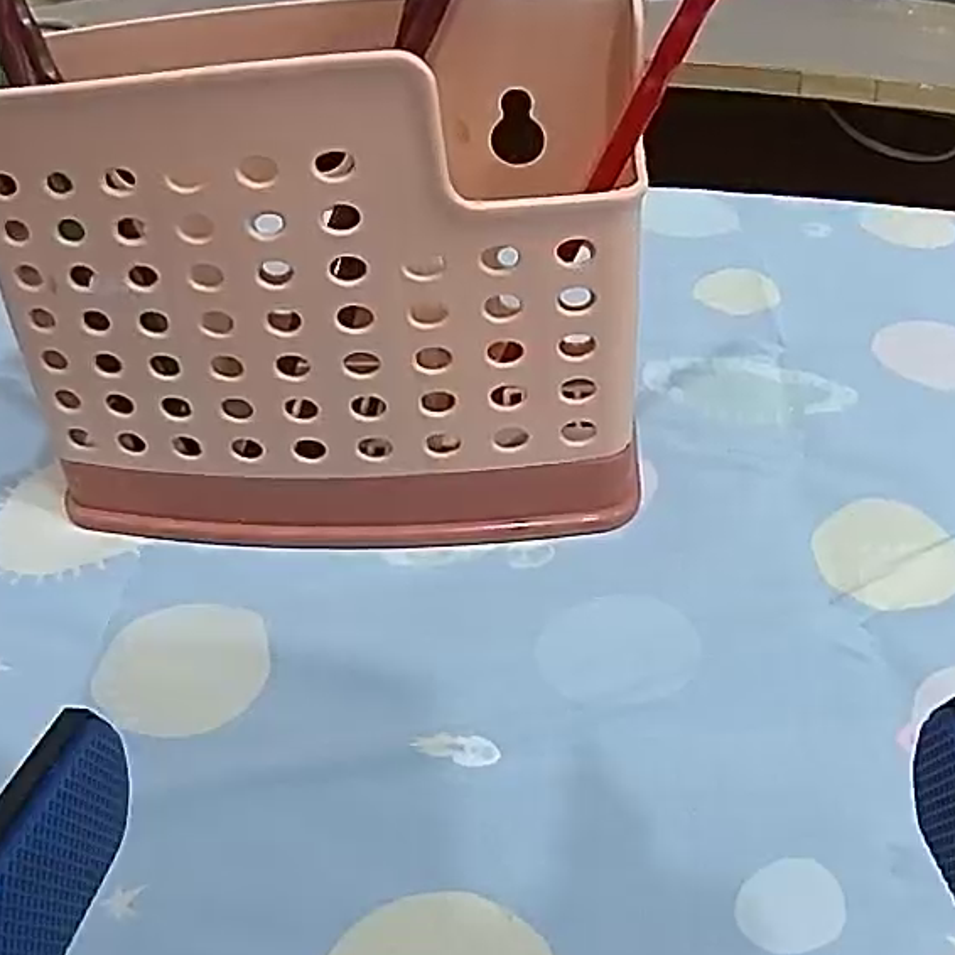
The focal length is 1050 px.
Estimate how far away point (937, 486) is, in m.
0.32
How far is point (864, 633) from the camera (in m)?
0.27
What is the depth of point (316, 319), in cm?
26.5
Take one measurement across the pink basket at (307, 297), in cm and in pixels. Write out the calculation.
Actual size ≈ 15.9 cm
Edges: (291, 2), (312, 544)
Size in the image = sqrt((312 - 291)^2 + (544 - 2)^2) = 542 px
